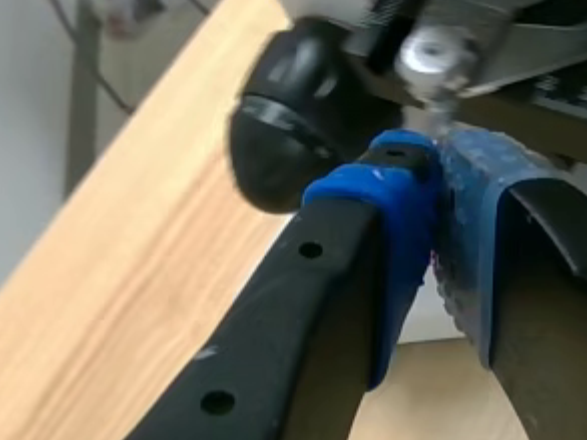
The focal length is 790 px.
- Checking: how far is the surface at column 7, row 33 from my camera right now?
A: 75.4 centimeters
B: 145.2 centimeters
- B: 145.2 centimeters
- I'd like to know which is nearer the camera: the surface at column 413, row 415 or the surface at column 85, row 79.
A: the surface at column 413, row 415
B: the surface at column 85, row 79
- A: the surface at column 413, row 415
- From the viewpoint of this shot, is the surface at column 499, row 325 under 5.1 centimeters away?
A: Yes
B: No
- B: No
